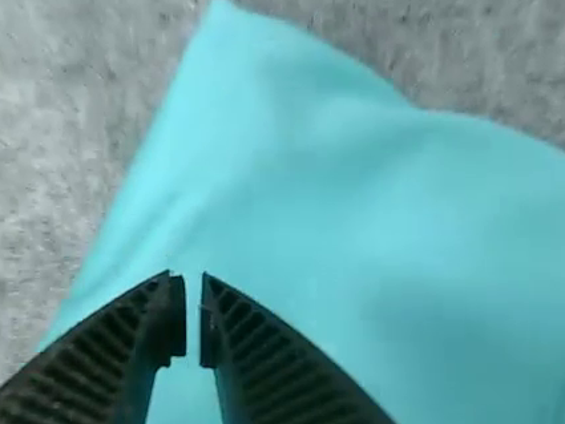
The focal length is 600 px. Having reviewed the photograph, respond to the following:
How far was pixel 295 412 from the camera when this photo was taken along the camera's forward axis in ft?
0.305

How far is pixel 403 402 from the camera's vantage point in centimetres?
19.8

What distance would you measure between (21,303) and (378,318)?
4.65 inches

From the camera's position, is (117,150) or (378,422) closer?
(378,422)

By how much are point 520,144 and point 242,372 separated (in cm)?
13.0

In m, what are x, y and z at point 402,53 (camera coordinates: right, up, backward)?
(0.037, 0.049, -0.190)

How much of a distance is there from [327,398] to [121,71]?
133 mm

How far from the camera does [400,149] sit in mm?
193

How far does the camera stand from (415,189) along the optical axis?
194 millimetres

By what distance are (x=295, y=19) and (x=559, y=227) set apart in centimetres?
10.3

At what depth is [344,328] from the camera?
0.197 metres

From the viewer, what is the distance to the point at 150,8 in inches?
7.40

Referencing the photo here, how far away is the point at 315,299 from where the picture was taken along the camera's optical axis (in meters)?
0.197

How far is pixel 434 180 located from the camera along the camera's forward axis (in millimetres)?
194

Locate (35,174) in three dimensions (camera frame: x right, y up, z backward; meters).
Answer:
(-0.082, 0.012, -0.193)

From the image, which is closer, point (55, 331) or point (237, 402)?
point (237, 402)

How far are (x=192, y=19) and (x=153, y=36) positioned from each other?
13 millimetres

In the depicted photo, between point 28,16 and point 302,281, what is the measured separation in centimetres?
12.3

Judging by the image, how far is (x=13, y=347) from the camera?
199 millimetres

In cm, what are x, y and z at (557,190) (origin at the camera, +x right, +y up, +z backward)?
(8.4, 0.7, -19.4)
